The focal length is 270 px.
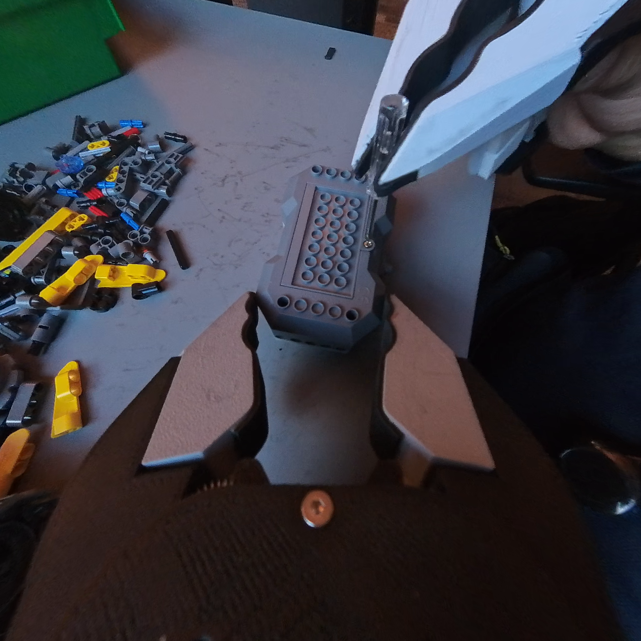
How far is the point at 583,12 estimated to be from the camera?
0.078 metres

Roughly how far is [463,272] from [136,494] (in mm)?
192

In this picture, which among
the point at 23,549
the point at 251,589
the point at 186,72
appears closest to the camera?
the point at 251,589

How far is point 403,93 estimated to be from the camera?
3.72 inches

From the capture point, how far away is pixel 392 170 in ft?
0.320

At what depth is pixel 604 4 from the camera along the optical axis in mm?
76

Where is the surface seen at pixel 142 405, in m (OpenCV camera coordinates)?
(-0.049, 0.023, 0.074)

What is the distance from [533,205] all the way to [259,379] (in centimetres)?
75.3

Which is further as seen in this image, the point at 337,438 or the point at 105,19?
the point at 105,19

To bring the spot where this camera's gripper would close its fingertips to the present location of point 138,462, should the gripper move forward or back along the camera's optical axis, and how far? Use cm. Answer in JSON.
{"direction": "back", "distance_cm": 9.1}

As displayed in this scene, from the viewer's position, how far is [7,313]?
0.158m

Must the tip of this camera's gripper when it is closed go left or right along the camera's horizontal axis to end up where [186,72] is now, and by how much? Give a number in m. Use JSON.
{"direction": "left", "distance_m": 0.118}

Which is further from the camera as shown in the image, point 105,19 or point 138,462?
point 105,19

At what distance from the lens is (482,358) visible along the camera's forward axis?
21.0 centimetres

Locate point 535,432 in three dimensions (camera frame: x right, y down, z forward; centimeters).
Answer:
(12.3, 6.4, 15.4)

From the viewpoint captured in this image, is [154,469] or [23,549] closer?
[154,469]

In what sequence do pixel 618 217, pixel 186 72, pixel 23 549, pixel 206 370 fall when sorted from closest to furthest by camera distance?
pixel 206 370, pixel 23 549, pixel 186 72, pixel 618 217

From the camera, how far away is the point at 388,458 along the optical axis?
0.240 ft

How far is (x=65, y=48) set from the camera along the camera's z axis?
20.3cm

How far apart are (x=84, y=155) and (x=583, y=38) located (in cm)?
28.3

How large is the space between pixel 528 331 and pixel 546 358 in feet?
0.094

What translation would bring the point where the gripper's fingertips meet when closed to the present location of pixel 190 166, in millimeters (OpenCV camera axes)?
(-98, -101, 51)

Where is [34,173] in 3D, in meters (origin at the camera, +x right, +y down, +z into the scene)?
(-0.203, -0.104, 0.190)

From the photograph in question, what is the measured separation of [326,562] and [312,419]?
0.341 ft

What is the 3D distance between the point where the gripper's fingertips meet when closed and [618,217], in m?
0.581

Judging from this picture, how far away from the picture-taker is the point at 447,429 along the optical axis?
6.8 centimetres

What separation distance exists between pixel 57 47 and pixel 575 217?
0.752 metres
